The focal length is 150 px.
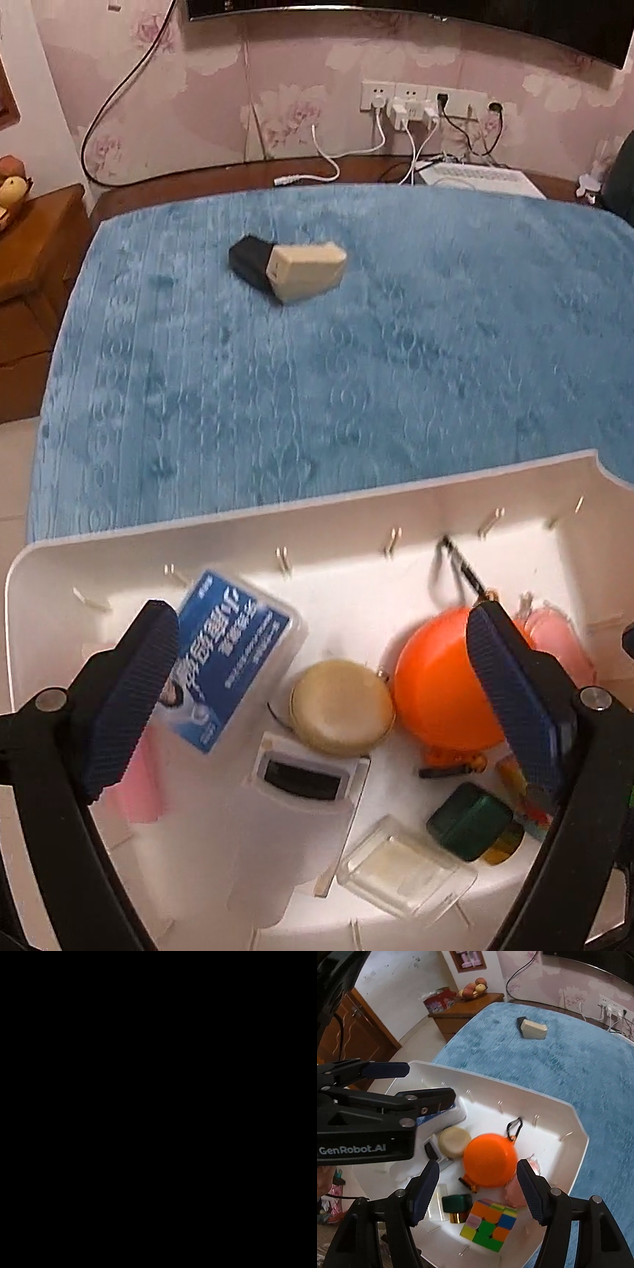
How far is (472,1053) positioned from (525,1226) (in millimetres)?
360

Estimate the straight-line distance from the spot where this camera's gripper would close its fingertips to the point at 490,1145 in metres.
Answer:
0.064

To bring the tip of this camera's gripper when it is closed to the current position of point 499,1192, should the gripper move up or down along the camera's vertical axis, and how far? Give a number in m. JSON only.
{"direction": "down", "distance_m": 0.073}

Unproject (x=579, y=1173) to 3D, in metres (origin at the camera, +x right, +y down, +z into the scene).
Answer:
(0.158, 0.093, 0.173)

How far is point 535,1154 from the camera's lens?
0.682ft

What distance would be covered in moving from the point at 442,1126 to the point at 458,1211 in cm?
14.2

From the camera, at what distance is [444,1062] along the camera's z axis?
357mm

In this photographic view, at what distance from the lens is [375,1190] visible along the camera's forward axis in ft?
0.619

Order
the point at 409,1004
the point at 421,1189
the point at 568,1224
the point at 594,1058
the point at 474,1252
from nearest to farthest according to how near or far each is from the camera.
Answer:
the point at 568,1224, the point at 421,1189, the point at 474,1252, the point at 594,1058, the point at 409,1004

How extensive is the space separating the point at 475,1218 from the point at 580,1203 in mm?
130

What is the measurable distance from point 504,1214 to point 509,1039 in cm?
35.4

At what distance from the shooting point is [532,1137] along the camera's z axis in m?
0.221

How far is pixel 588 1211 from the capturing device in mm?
49

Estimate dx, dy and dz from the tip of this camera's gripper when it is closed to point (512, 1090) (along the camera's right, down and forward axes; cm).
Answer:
(4.2, -7.2, 5.4)

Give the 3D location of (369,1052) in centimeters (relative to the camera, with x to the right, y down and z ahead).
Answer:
(-146.8, -83.2, 160.2)

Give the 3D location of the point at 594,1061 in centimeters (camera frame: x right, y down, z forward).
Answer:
(26.2, -11.5, 24.7)

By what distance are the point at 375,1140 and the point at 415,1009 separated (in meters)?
2.410

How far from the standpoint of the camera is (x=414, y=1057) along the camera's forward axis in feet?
5.230

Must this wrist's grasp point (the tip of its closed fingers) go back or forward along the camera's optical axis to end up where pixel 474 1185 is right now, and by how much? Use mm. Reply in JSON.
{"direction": "forward", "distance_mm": 66}

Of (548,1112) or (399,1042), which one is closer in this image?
(548,1112)

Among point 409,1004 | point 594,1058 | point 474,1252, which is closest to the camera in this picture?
point 474,1252

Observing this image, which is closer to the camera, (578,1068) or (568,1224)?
(568,1224)

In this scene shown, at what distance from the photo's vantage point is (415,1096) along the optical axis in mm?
87

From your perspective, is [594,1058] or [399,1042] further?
[399,1042]

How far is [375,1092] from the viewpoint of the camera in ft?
5.172

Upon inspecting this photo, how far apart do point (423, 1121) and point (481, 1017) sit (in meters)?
0.375

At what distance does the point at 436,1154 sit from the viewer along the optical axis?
22.6 cm
